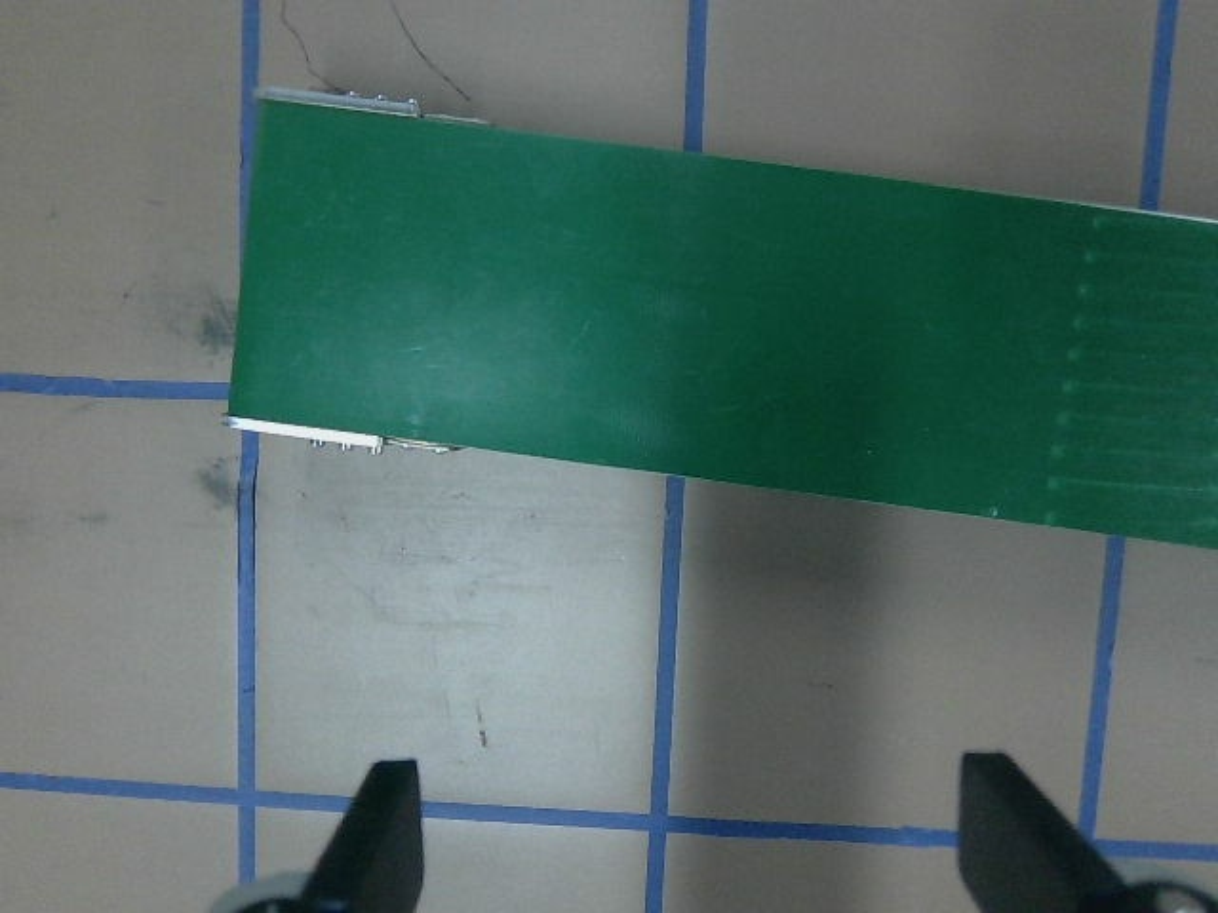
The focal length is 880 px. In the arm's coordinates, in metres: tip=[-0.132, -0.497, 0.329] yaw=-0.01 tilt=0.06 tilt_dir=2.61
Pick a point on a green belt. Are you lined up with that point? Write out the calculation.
Green belt: pixel (459, 284)
Where the gripper would land: (667, 516)
Offset right in the image ~ -0.097 m
Offset up in the image ~ 0.122 m
Image right, in the arm's axes = (cos(yaw), sin(yaw)) = (cos(-0.01), sin(-0.01)) = (1.000, -0.010)
Image up, in the arm's axes = (-sin(yaw), cos(yaw)) = (0.010, 1.000)
Move = offset right * image right + offset up * image up = -0.097 * (1.000, -0.010) + 0.122 * (0.010, 1.000) = (-0.096, 0.123) m
New position = tip + move = (-0.132, -0.497) + (-0.096, 0.123) = (-0.228, -0.374) m
Distance to move = sqrt((-0.096)**2 + 0.123**2) = 0.156 m
Lined up (within 0.02 m)? 0.156 >= 0.02, so no
